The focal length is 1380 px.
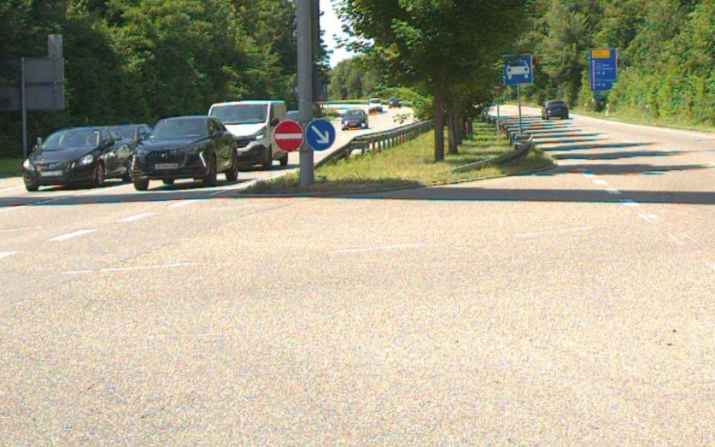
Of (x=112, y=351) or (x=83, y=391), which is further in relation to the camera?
(x=112, y=351)

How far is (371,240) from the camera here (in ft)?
53.2

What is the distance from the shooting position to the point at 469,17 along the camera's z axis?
33340mm

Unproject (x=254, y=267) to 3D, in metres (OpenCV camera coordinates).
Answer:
(-1.02, 0.41, 13.74)

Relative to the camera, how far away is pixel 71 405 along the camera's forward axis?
755cm

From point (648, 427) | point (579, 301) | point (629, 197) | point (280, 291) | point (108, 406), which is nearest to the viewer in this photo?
point (648, 427)

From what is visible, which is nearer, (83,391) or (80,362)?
(83,391)

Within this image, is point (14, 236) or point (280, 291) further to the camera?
point (14, 236)

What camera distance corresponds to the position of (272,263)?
14.2 metres

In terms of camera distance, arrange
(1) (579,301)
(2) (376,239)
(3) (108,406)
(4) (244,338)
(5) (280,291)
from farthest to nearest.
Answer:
1. (2) (376,239)
2. (5) (280,291)
3. (1) (579,301)
4. (4) (244,338)
5. (3) (108,406)

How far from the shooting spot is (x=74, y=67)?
6864 centimetres

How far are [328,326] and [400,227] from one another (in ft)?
25.8

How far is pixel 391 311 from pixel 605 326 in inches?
66.4

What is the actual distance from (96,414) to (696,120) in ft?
222

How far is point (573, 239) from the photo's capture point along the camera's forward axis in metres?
16.2

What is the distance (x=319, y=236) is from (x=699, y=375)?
9383 millimetres

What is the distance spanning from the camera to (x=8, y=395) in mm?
7790

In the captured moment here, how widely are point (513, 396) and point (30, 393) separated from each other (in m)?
2.68

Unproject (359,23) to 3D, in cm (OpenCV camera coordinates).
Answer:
(3, -478, 3433)

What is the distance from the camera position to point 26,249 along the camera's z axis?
53.6 ft

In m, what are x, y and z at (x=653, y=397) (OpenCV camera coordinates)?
(1.61, 0.90, 7.54)

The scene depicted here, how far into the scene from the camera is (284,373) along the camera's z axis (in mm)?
8318

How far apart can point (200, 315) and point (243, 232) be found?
285 inches
